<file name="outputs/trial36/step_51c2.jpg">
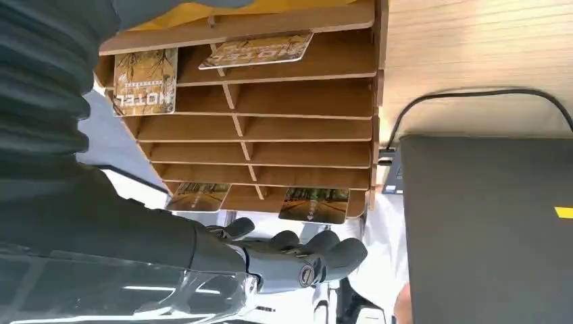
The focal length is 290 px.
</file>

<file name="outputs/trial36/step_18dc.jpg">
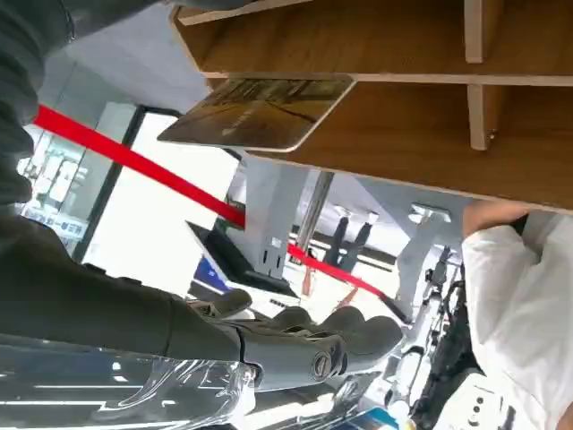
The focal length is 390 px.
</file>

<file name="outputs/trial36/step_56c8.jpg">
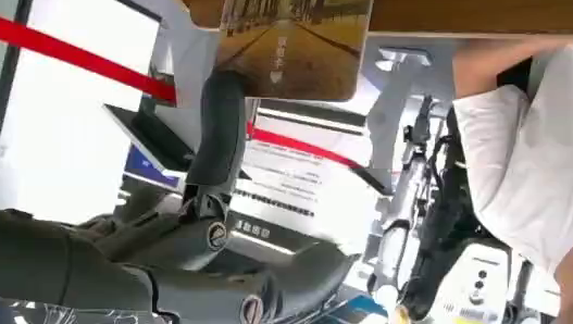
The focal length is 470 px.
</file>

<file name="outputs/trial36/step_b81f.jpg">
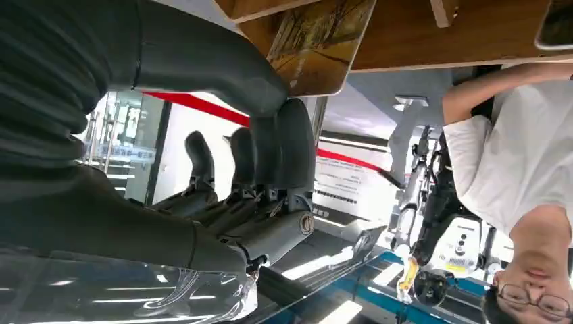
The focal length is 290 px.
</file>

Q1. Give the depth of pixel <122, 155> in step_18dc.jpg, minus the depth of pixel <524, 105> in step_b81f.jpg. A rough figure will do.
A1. 0.29 meters

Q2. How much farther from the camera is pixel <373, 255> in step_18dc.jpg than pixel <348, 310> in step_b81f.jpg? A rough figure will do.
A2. 4.03 meters

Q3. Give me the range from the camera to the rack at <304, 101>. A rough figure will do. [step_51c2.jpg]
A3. 0.21 meters

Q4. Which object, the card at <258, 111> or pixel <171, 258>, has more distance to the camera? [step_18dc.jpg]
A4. pixel <171, 258>

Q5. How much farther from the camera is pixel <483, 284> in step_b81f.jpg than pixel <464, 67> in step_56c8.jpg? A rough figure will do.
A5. 4.95 meters

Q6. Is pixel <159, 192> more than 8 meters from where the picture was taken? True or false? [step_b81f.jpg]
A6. false

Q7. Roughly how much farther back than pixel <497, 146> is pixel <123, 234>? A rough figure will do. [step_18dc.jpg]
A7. 3.22 meters

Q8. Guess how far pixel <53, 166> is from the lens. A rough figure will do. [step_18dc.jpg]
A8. 3.37 meters

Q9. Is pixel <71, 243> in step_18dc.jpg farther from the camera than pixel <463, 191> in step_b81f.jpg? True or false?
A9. true

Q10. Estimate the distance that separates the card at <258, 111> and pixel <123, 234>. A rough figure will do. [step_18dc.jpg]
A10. 3.50 meters

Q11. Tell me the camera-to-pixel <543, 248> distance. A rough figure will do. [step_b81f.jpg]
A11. 0.74 meters

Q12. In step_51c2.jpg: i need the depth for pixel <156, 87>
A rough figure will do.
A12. 0.21 meters

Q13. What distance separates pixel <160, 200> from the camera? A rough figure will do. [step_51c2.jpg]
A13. 4.01 meters

